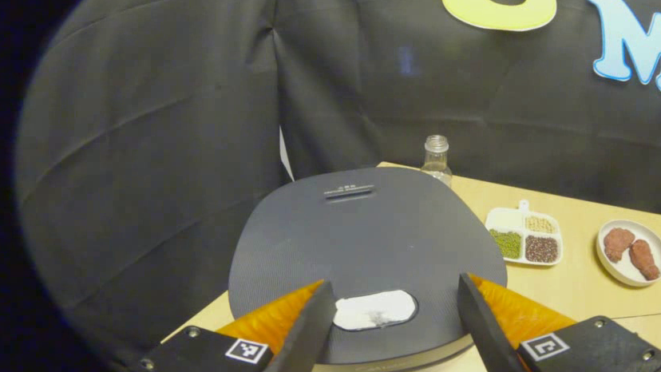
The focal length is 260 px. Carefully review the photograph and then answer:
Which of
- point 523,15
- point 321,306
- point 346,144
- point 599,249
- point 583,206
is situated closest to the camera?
point 321,306

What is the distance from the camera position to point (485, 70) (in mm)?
454

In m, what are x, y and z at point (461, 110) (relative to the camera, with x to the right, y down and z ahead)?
(0.316, -0.214, 0.542)

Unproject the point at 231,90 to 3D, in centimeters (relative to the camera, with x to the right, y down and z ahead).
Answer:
(-32.5, -32.2, 70.5)

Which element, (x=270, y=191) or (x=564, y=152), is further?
(x=270, y=191)

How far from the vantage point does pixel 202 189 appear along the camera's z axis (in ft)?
2.484

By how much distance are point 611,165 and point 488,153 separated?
1.256 feet

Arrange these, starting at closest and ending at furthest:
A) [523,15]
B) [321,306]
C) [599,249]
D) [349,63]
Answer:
[321,306] < [599,249] < [523,15] < [349,63]

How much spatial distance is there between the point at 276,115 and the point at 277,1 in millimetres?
455

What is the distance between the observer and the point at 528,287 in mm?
288

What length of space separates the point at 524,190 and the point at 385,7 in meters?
0.666

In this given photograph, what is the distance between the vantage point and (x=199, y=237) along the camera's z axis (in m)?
0.793

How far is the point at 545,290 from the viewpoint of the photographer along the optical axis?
26.8 centimetres

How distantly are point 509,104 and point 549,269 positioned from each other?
43.4 centimetres

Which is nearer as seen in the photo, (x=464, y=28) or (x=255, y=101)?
(x=464, y=28)

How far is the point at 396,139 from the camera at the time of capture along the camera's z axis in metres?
0.695

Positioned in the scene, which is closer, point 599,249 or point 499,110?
point 599,249

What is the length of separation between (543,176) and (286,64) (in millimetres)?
860

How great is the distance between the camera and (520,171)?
0.530m

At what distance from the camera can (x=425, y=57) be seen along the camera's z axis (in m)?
0.520

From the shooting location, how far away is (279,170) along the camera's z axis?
92.4 cm

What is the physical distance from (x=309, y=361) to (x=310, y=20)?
838 millimetres

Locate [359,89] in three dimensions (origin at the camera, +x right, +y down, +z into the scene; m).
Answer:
(0.072, -0.310, 0.676)
